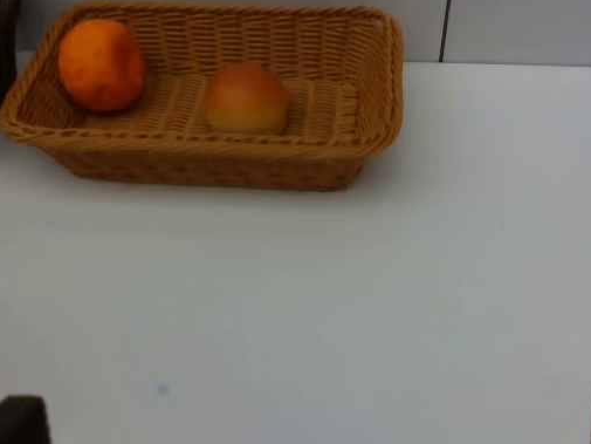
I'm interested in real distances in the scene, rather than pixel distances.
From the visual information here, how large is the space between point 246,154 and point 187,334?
0.128m

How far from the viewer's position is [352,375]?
0.428 meters

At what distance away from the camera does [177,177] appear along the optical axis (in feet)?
1.772

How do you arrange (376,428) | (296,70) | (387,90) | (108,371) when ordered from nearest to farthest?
(376,428) → (108,371) → (387,90) → (296,70)

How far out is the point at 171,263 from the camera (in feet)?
1.642

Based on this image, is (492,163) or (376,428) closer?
(376,428)

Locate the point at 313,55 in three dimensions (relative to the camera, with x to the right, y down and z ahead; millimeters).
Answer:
(15, -145, 623)

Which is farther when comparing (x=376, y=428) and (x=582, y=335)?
(x=582, y=335)

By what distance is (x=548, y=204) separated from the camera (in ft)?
1.728

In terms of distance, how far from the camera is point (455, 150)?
1.890 feet

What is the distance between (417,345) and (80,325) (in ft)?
0.720

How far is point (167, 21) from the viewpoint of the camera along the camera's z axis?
0.616m

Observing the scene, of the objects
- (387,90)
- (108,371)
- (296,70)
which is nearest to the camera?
(108,371)

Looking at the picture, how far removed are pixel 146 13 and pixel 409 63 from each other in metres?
0.241

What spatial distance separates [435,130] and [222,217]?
0.650 ft

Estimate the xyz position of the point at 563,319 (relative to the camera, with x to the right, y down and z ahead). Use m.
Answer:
(0.171, 0.062, 0.452)

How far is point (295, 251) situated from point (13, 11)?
0.307 metres

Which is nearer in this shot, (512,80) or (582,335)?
(582,335)

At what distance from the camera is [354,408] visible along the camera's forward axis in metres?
0.412

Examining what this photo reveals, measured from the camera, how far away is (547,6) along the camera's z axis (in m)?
0.613

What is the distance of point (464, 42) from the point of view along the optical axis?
0.644 meters

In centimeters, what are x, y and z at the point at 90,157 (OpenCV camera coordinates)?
(-15.1, -4.7, 52.4)

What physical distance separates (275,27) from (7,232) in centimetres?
27.6
